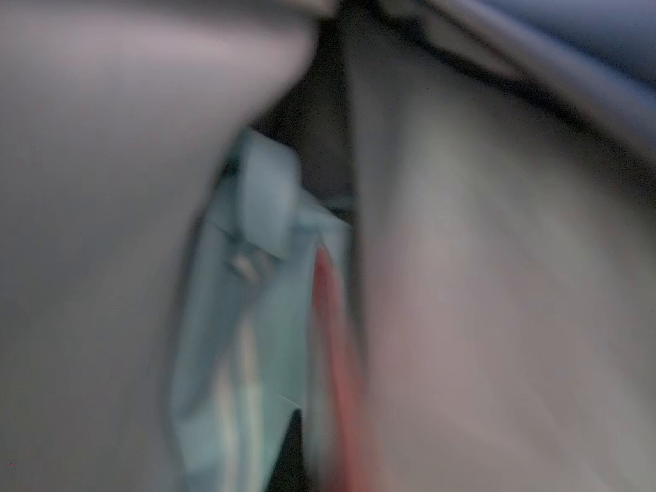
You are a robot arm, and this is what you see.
> Tell me the distance from the camera to the spot at pixel (269, 477).
6.3 cm
> Is the camera more than 9 cm away from the spot at pixel (276, 466)?
nope
> Along the viewing direction, how far away is the spot at pixel (342, 442)?
6.9 cm
> The spot at pixel (292, 449) is how far from the camera?
7.1 cm
> Estimate the distance that separates the spot at pixel (269, 477) and the spot at pixel (292, 449).
0.9 cm
